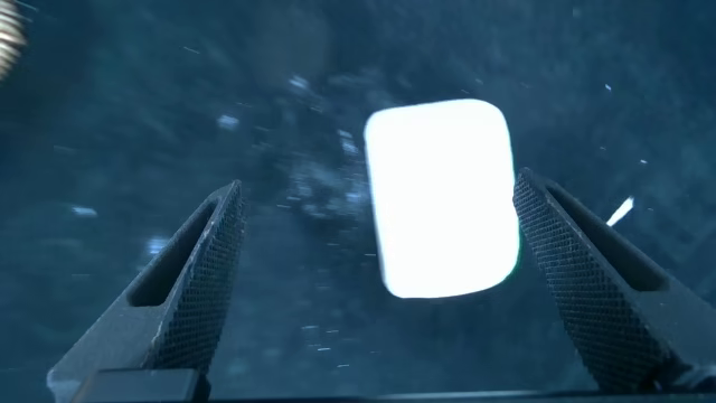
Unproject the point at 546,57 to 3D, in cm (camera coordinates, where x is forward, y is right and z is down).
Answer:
(18.0, 9.8, -7.2)

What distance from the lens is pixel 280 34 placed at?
6.50 inches

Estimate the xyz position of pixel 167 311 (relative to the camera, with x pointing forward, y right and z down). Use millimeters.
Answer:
(71, -36, 22)

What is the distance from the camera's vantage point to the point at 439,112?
155 millimetres

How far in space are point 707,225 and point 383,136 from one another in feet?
0.626

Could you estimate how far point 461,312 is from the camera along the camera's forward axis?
18.3 centimetres

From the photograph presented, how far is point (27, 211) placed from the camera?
0.517ft

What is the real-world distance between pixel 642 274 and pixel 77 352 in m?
0.114

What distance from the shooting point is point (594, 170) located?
187 mm

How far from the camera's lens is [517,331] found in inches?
7.35

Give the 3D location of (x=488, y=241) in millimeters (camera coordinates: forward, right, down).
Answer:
(157, 60, 18)

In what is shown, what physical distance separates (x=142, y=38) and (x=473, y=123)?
5.90 inches

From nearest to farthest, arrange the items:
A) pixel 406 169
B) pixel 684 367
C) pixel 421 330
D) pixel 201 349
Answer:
pixel 684 367, pixel 201 349, pixel 406 169, pixel 421 330

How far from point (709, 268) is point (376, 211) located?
7.65 inches

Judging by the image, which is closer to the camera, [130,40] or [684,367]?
[684,367]

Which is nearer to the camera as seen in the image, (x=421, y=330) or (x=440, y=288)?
(x=440, y=288)

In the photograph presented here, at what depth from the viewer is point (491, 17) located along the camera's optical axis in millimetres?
176

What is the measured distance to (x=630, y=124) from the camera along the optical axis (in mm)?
188

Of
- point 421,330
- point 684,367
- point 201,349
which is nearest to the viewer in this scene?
point 684,367

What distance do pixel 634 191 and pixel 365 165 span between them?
0.478ft

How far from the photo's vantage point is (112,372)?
5.9 centimetres

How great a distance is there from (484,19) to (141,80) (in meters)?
0.163
